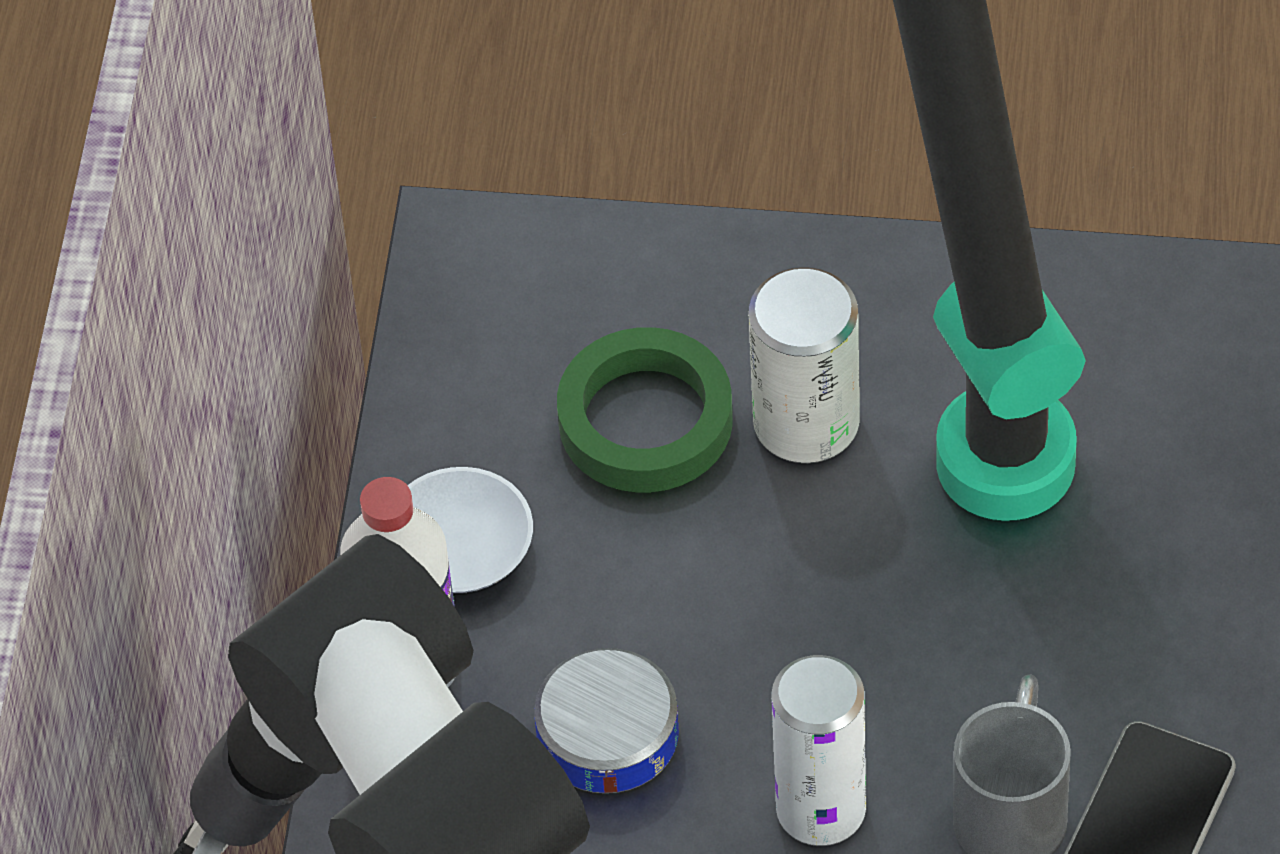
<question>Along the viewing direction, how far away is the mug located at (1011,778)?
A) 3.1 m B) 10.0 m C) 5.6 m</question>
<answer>A)</answer>
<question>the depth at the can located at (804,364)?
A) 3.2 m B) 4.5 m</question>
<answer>A)</answer>
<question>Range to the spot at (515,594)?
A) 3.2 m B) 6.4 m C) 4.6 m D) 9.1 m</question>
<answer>A)</answer>
